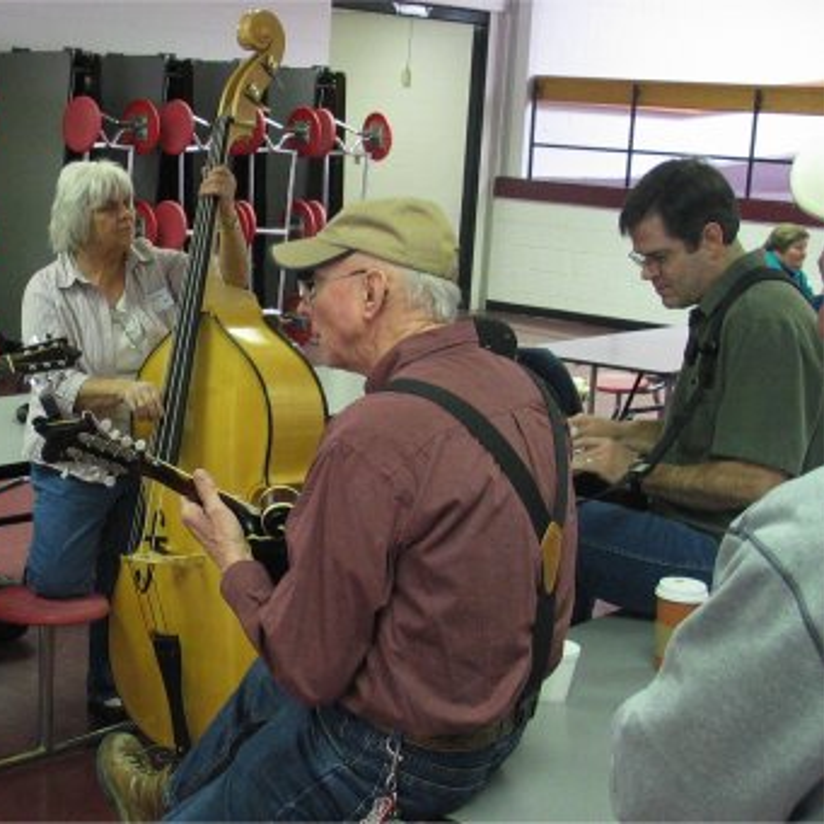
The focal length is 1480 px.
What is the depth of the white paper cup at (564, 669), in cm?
256.1
